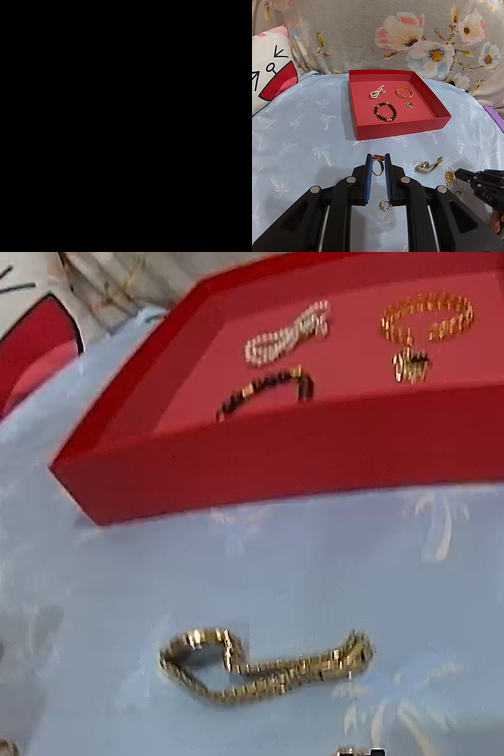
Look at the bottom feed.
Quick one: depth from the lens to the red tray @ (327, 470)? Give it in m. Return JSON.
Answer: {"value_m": 0.218}
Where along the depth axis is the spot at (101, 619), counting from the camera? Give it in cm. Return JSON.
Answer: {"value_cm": 22.4}
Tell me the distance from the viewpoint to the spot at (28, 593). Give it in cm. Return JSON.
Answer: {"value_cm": 26.9}
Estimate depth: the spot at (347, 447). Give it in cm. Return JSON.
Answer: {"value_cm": 20.7}
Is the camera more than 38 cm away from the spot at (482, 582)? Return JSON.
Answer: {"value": false}
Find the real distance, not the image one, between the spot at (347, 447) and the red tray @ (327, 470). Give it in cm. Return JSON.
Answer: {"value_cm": 1.5}
